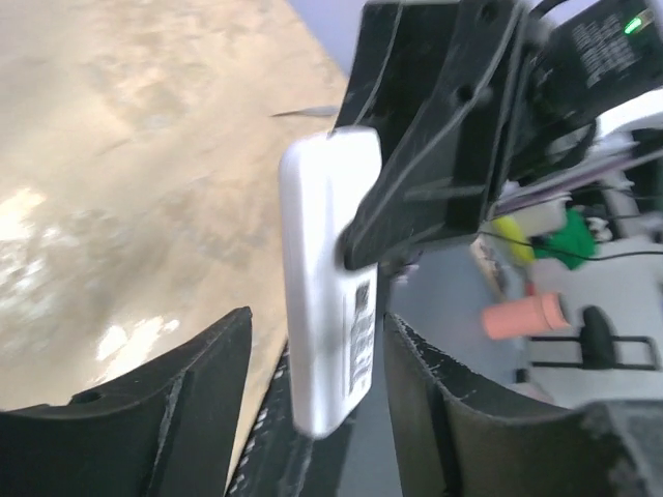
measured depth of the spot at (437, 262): 689mm
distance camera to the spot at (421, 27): 178mm
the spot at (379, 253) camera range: 152mm
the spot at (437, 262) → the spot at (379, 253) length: 560mm
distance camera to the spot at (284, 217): 136mm
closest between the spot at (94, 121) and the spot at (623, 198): the spot at (94, 121)
